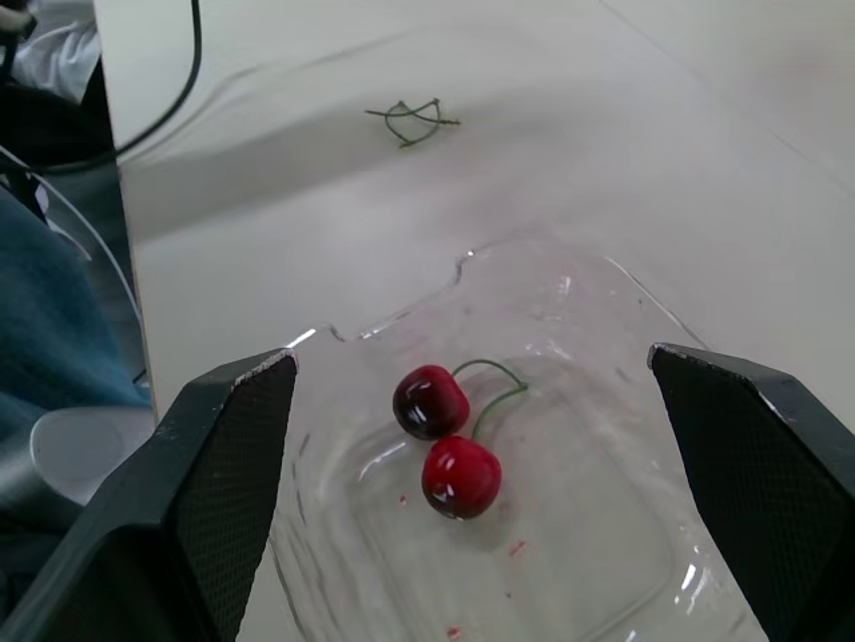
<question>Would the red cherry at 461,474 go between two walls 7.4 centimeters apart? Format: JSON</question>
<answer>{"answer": true}</answer>
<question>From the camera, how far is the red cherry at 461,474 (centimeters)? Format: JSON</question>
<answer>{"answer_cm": 20.4}</answer>
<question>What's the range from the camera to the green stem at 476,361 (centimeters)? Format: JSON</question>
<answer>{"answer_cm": 24.9}</answer>
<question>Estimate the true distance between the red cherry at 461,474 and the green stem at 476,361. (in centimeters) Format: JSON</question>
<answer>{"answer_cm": 6.1}</answer>
